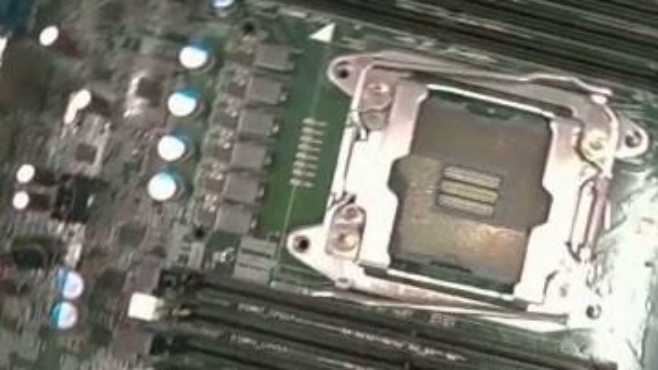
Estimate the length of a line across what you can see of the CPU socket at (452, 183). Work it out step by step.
True span ≈ 8.5 cm
Endpoints: (339, 161), (603, 213)
Span in the image = √((603 - 339)² + (213 - 161)²) = 269 px
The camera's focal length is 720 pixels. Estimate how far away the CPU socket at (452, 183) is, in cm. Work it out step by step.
Distance = focal length × true span / span in the image = 720 × 8.5 / 269 = 22.8 cm
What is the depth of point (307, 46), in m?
0.231
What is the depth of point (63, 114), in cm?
22.8
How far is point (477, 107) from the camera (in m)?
0.230
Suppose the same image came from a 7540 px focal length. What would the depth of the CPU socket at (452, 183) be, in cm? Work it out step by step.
Distance = focal length × true span / span in the image = 7540 × 8.5 / 269 = 238.3 cm
